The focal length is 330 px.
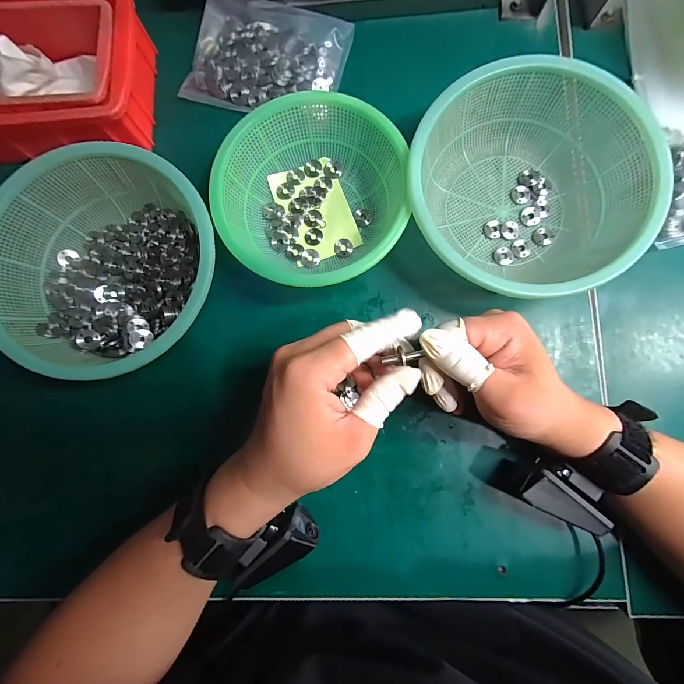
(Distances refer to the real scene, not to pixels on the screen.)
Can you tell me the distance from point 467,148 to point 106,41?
331 mm

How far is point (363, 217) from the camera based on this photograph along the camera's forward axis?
31.2 centimetres

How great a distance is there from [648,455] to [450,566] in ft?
0.548

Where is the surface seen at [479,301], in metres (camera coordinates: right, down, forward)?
(0.124, -0.036, 0.297)

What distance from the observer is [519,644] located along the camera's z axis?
0.719 ft

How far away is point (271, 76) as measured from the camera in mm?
321

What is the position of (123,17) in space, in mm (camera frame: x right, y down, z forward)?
(-189, -280, 285)

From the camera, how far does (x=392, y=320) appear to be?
21.0 centimetres

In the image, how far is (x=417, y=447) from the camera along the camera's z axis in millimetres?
289

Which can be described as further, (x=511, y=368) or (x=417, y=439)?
(x=417, y=439)

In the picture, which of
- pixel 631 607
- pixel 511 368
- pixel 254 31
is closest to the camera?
pixel 511 368

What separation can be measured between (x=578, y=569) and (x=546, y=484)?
10.1 centimetres

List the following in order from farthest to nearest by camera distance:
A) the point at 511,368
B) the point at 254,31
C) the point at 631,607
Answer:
the point at 254,31 > the point at 631,607 > the point at 511,368

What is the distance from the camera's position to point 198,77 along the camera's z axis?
1.096ft

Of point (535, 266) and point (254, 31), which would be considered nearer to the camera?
point (535, 266)

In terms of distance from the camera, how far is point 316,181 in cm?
31.9

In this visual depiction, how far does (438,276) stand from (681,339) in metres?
0.222

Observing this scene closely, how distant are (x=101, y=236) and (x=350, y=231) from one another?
0.240 m

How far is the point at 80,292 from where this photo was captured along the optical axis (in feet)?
0.995

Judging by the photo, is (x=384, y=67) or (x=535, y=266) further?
(x=384, y=67)

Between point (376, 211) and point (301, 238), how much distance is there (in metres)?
0.075

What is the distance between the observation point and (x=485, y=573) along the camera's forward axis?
27.2 centimetres

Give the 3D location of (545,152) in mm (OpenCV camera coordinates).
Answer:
(188, -175, 305)
